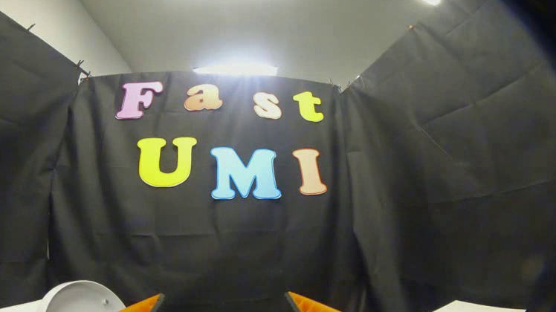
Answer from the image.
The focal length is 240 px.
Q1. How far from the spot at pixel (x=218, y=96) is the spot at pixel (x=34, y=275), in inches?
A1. 60.5in

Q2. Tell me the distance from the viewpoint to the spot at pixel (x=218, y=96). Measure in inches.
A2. 57.3in

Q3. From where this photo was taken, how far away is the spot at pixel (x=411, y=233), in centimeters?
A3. 86.3cm

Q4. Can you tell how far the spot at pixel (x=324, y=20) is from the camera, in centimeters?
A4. 231.5cm

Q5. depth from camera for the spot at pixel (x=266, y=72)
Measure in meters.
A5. 3.017m

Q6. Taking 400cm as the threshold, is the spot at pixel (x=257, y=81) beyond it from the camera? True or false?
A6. false

